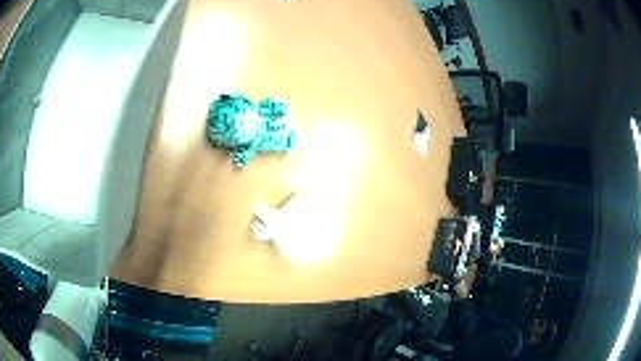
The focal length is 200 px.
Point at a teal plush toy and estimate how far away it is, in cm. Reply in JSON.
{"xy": [246, 125], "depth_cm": 26.5}
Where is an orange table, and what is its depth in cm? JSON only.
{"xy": [370, 114], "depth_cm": 53.9}
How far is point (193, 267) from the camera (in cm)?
29.5
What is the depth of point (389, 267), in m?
0.716
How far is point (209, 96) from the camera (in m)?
0.284
